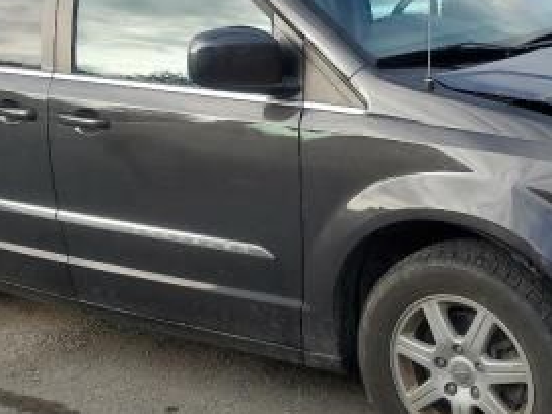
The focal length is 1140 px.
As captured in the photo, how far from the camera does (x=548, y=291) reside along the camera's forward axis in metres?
3.08

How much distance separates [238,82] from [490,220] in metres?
0.88

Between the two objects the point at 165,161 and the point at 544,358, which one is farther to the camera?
the point at 165,161

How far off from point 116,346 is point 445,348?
6.10ft

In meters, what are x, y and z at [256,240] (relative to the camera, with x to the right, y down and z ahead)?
(-0.06, 0.11, 3.66)

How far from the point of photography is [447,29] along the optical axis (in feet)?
12.6

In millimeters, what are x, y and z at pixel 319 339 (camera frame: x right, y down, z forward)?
(140, 422, 3640)

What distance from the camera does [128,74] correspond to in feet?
13.1

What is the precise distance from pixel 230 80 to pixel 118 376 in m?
1.52

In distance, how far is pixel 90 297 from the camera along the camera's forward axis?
4.29 metres

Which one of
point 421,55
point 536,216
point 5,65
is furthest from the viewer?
point 5,65

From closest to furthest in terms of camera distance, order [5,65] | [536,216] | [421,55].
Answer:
[536,216] < [421,55] < [5,65]

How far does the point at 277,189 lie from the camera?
357 cm

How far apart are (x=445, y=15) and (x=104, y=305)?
162 centimetres

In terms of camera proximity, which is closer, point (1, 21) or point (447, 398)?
point (447, 398)

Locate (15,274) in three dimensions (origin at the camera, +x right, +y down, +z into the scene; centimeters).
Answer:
(-102, 27, 457)

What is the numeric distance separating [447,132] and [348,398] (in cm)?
129

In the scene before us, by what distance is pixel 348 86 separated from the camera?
11.2 feet

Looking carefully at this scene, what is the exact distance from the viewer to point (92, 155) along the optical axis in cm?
404

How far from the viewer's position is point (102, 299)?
4.25 metres

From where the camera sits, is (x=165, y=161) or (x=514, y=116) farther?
(x=165, y=161)

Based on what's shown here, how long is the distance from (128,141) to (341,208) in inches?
34.8

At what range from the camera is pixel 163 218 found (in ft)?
12.8
